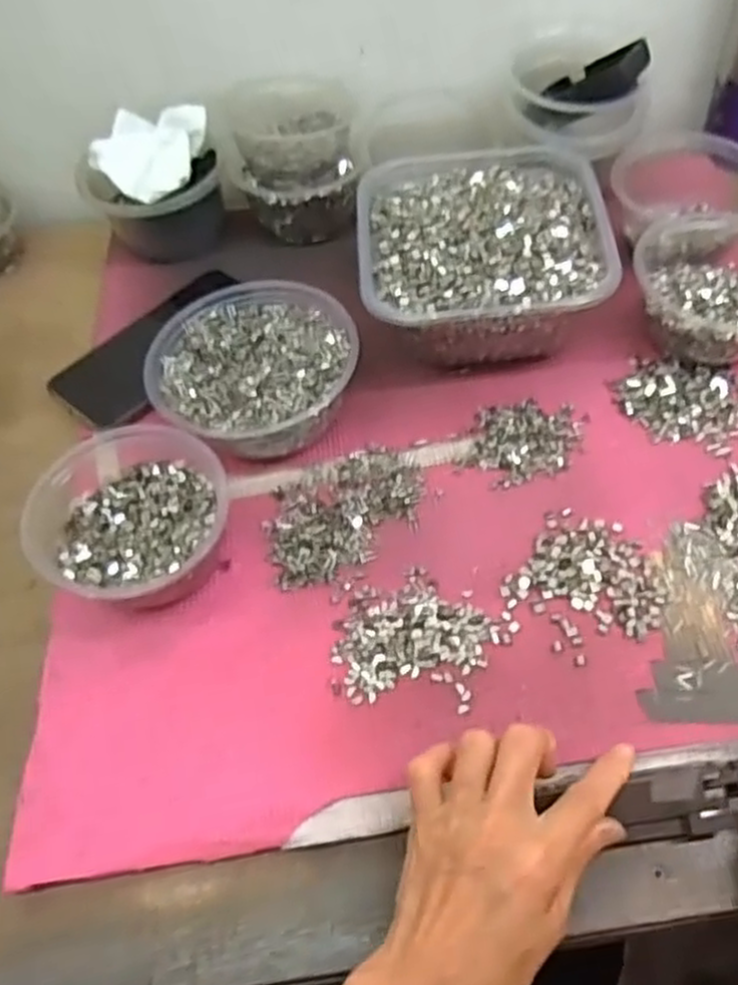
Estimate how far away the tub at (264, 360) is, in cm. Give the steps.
Edges: (142, 368), (357, 367)
Physical size: about 14.8 cm
Size in the image = sqrt((357 - 142)^2 + (368 - 367)^2) = 215 px
Focal length: about 780 px
Distance from the camera = focal length * physical size / size in the image = 780 * 14.8 / 215 = 53.7 cm
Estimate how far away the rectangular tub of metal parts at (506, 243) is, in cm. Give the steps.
Edges: (356, 256), (619, 256)
Physical size: about 19.4 cm
Size in the image = 619 - 356 = 263 px
Distance from the camera = focal length * physical size / size in the image = 780 * 19.4 / 263 = 57.5 cm
